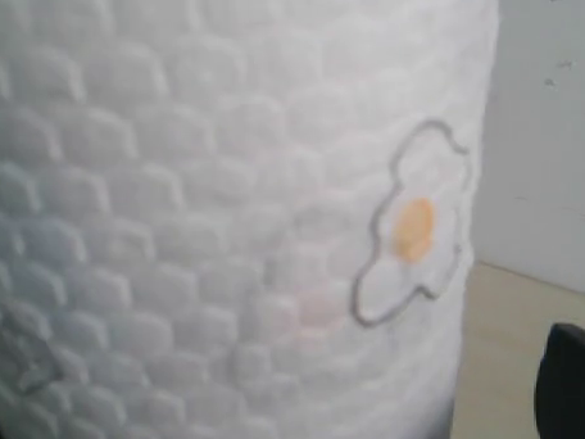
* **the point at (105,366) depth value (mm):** 66
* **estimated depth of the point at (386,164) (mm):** 61
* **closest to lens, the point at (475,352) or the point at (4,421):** point at (4,421)
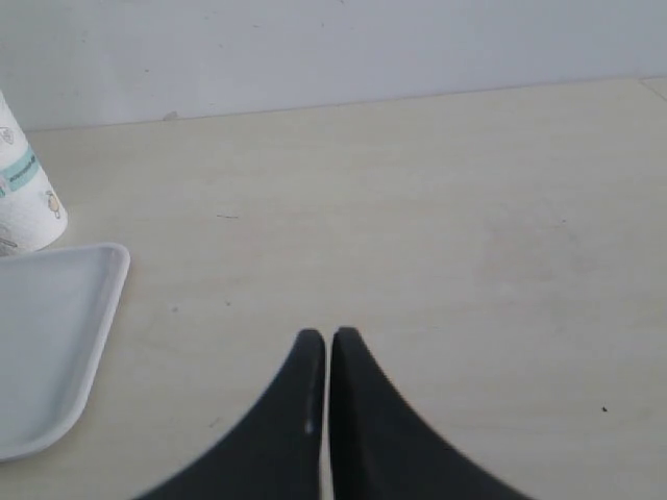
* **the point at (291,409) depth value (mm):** 81
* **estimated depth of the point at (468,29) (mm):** 603
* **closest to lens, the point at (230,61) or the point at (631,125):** point at (631,125)
